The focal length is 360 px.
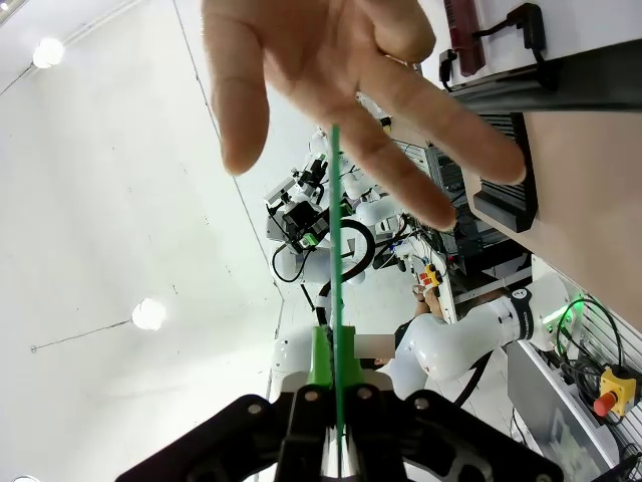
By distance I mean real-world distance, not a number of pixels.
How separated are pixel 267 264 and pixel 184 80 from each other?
2.909 meters

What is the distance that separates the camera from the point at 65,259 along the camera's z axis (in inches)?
167.14

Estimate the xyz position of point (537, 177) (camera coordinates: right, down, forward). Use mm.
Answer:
(344, -114, 499)

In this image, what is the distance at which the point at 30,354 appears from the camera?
3.166 m

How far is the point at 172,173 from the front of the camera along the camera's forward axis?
15.159 ft

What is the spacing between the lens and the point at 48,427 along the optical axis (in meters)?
2.981

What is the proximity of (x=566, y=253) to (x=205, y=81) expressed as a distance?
186.44 inches

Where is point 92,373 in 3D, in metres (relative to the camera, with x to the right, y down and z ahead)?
(-3.196, 1.738, 4.107)

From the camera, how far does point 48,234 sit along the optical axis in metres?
3.992

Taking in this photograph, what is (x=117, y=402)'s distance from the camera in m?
3.926

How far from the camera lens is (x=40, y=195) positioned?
3926mm

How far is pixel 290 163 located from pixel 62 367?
13.485 ft

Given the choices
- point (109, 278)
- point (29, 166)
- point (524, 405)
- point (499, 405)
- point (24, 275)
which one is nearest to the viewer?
point (524, 405)

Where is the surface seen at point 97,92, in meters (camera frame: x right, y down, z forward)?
(-3.083, -2.134, 3.961)

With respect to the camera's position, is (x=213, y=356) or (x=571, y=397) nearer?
(x=571, y=397)

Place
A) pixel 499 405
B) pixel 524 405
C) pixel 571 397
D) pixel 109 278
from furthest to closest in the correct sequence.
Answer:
pixel 109 278 → pixel 499 405 → pixel 524 405 → pixel 571 397

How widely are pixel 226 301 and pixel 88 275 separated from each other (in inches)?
87.84

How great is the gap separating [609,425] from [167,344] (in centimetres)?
556.3

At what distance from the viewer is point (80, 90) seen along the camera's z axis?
3879 mm

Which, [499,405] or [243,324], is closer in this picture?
[499,405]

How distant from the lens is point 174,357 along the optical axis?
475.2cm

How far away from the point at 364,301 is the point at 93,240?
416.3 centimetres

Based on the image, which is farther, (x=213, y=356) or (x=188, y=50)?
(x=213, y=356)
